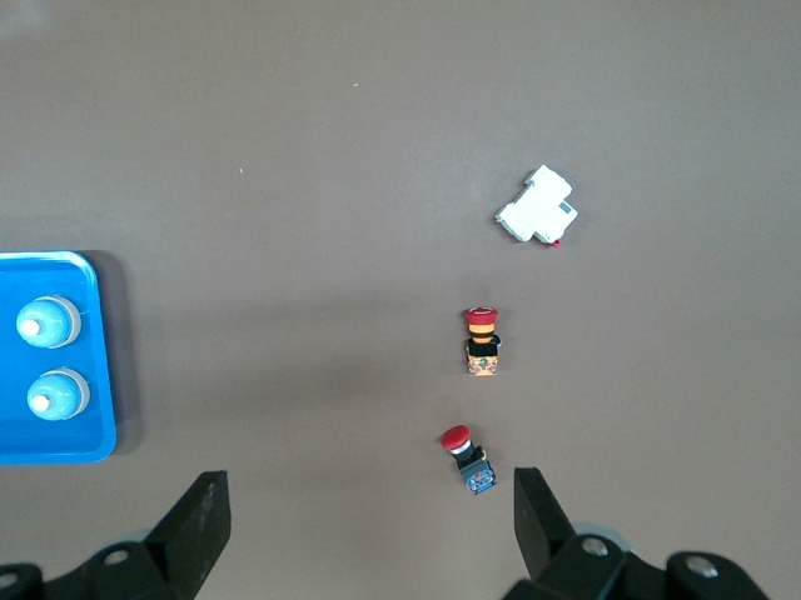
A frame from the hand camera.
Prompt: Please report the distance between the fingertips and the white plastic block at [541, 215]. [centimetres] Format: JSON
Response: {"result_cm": 43.6}

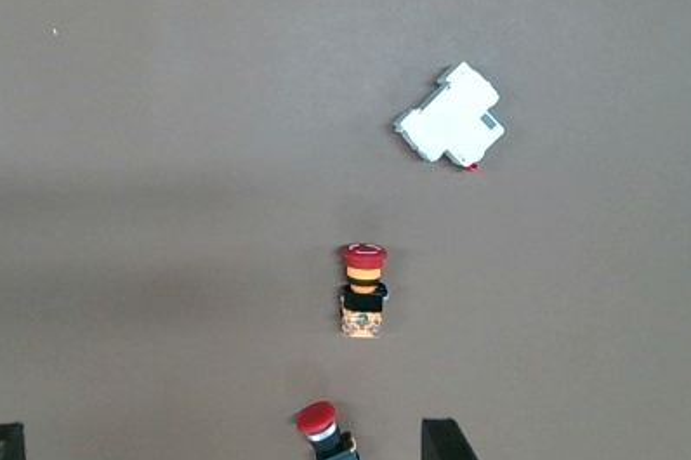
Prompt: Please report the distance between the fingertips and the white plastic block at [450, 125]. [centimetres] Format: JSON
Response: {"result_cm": 43.7}

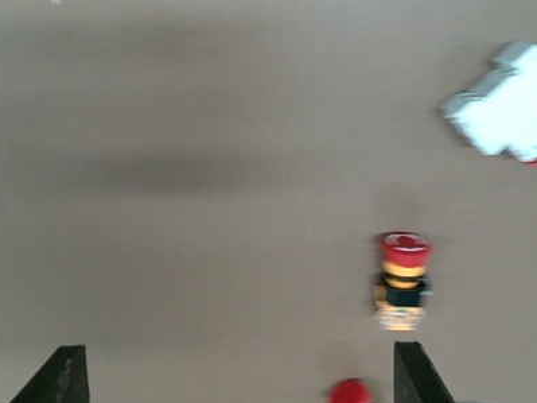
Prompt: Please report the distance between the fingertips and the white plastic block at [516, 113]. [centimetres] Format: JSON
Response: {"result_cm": 29.6}

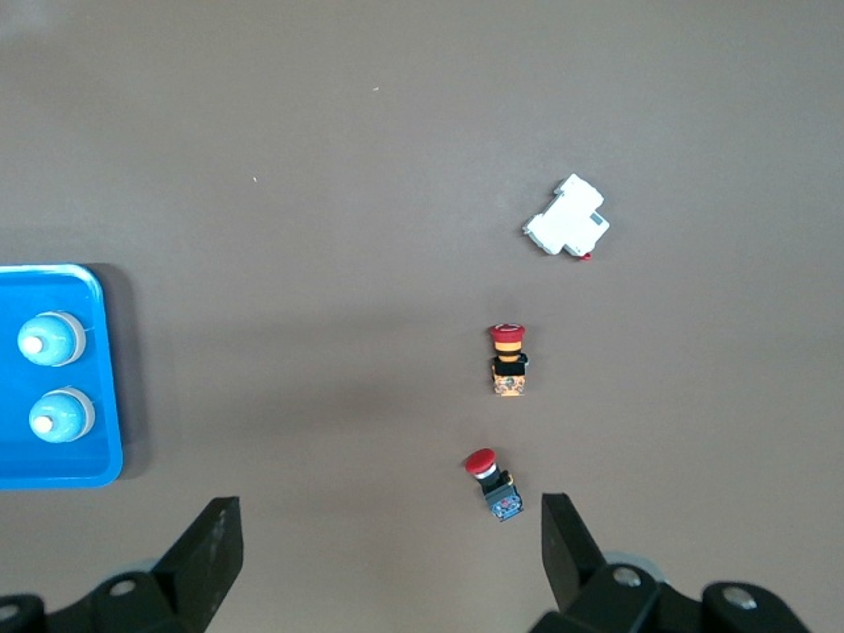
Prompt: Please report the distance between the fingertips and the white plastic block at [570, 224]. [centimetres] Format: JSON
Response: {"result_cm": 43.6}

